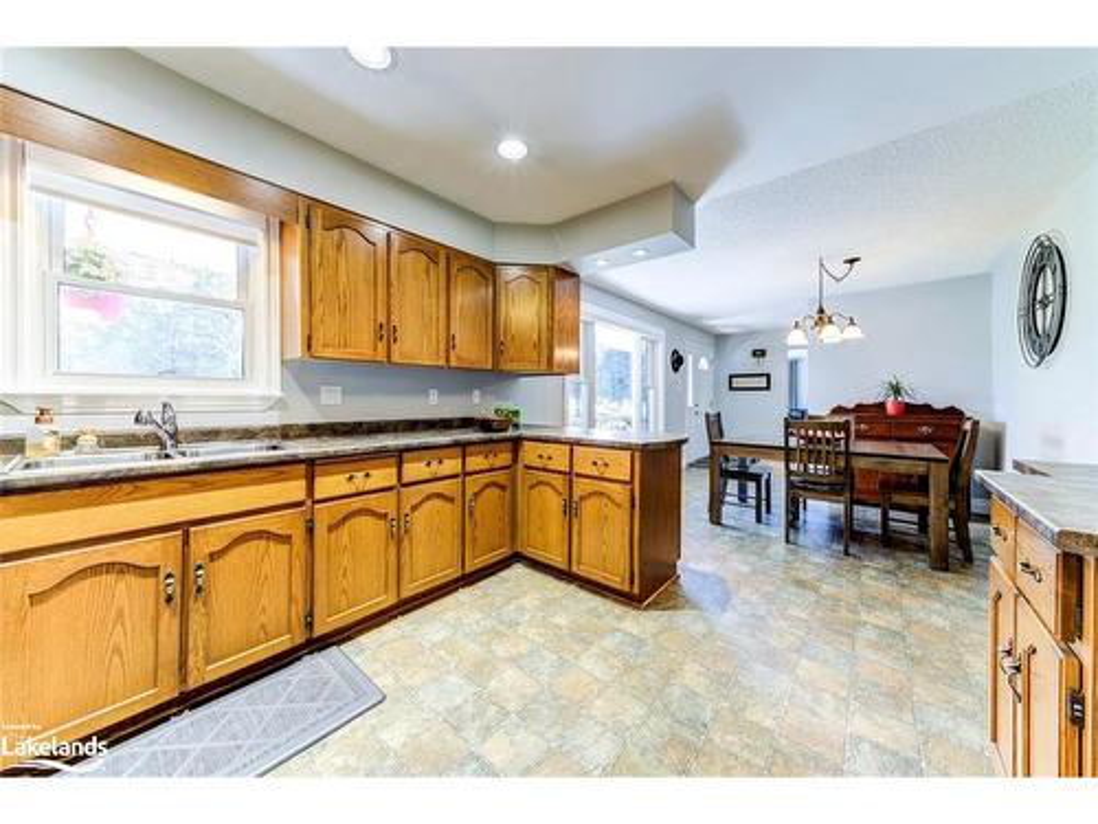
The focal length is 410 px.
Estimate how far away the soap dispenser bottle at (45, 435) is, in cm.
151.5
